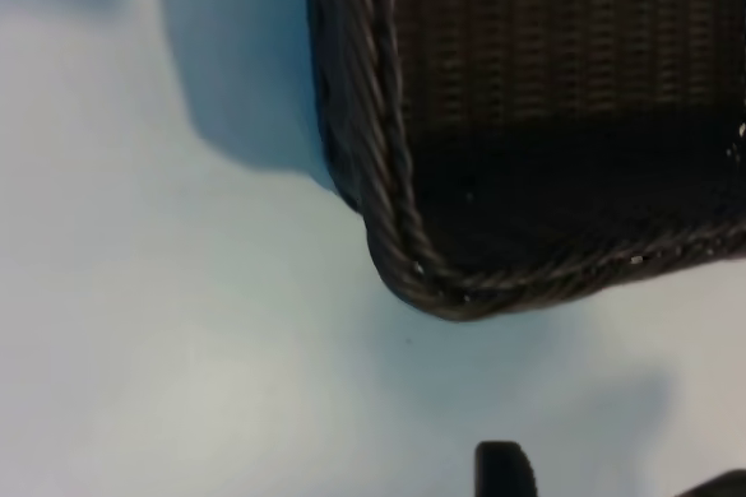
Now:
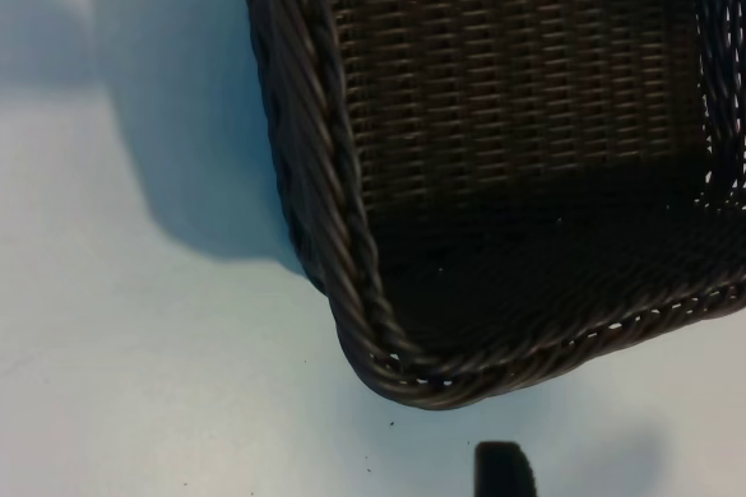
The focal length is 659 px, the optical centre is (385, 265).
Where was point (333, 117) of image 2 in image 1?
[380, 27]
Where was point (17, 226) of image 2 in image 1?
[70, 118]
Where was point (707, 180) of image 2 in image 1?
[740, 132]
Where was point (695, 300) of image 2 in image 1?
[718, 241]
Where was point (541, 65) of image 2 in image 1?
[586, 2]
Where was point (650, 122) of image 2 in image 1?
[691, 69]
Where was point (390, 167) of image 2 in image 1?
[428, 93]
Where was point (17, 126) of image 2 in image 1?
[74, 20]
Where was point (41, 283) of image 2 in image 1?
[90, 175]
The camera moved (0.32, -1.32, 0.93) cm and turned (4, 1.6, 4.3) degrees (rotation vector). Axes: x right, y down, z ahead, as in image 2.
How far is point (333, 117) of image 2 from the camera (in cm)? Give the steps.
Same point in image 1: (380, 27)
Lens distortion: small
Corrected for the turn = (380, 27) rotated by (-4, -1.6, -4.3) degrees = (346, 79)
Parallax in y = 79 - 117 = -38 px
Pixels from centre = 79 - 265 = -186 px
Depth = (focal length * move down - pixels from centre * move ahead) / parallax = (659 * (-1.32) - (-186) * 0.93) / (-38) = (-869.88 - (-172.98)) / (-38) = -696.9 / (-38) = 18.3 cm
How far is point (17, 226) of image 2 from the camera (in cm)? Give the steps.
Same point in image 1: (70, 118)
Lens distortion: small
Corrected for the turn = (70, 118) rotated by (-4, -1.6, -4.3) degrees = (42, 189)
Parallax in y = 189 - 226 = -37 px
Pixels from centre = 189 - 265 = -76 px
Depth = (focal length * move down - pixels from centre * move ahead) / parallax = (659 * (-1.32) - (-76) * 0.93) / (-37) = (-869.88 - (-70.68)) / (-37) = -799.2 / (-37) = 21.6 cm
